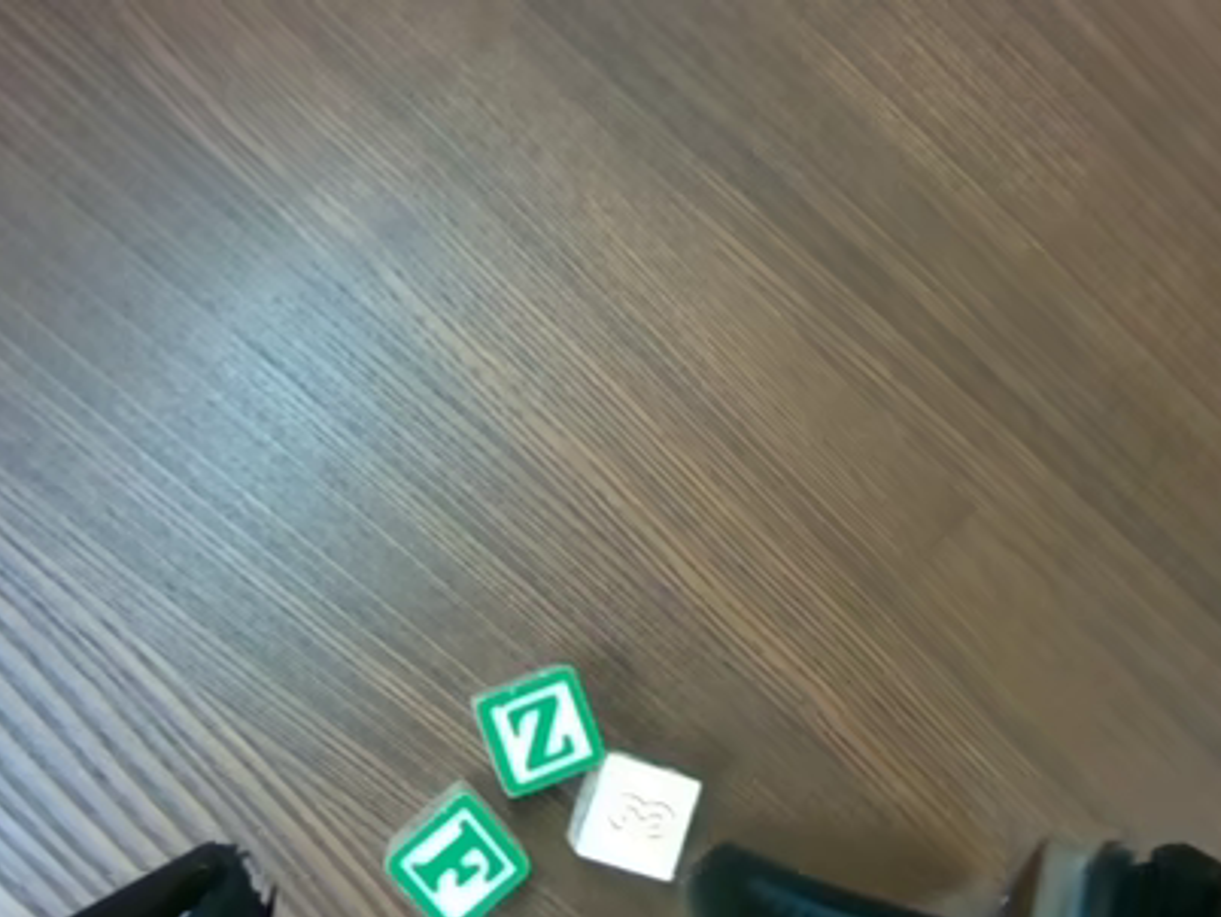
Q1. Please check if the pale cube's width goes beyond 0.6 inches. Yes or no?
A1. yes

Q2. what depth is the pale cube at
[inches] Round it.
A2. 11

